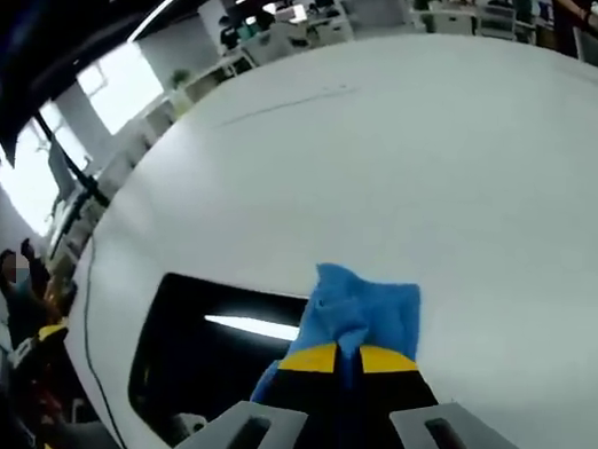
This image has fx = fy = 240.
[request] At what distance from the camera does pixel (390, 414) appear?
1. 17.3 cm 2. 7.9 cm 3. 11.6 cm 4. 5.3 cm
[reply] 4.
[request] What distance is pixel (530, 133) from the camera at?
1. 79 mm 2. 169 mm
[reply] 2.
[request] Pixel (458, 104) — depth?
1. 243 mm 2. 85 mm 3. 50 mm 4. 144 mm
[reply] 1.
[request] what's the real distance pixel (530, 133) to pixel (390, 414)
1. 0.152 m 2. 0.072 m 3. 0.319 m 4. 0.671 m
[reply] 3.
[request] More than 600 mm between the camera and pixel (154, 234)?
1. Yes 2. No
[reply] 2.
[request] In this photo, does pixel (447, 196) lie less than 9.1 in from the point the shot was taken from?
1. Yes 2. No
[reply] 1.
